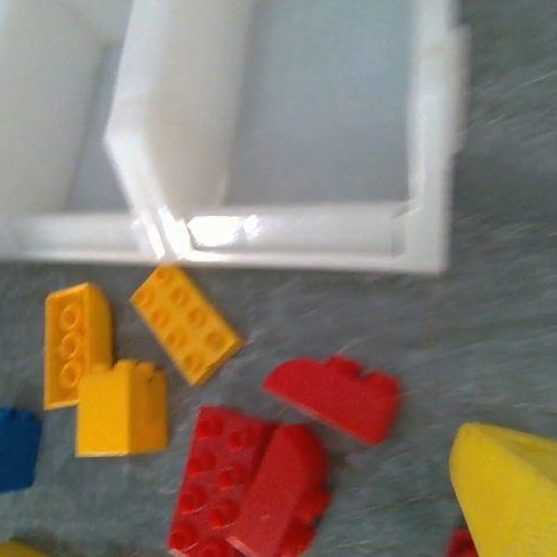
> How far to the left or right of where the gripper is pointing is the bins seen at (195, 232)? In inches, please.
0.5 in left.
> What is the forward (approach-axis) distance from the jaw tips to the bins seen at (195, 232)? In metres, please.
0.123 m.
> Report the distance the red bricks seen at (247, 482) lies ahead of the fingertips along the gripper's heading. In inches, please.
2.5 in.
